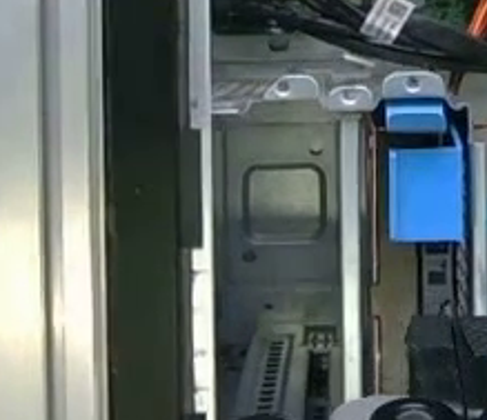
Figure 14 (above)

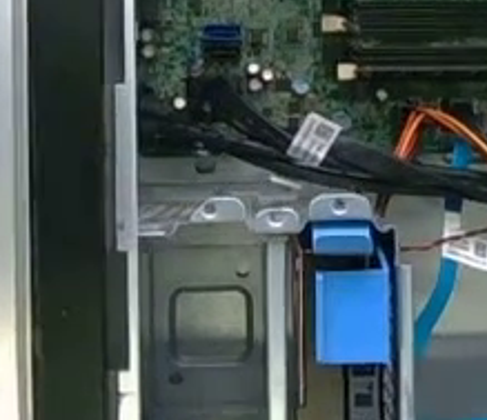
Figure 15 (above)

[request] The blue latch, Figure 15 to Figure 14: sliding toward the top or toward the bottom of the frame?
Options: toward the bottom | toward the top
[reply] toward the top
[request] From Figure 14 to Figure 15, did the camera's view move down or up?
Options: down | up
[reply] up
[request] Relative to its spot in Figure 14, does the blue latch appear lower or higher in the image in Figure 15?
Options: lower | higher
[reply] lower
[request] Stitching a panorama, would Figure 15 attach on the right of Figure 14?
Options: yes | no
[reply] yes
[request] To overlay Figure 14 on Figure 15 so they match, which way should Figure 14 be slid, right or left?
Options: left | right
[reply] left
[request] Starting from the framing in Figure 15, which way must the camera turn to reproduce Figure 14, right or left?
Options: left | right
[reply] left
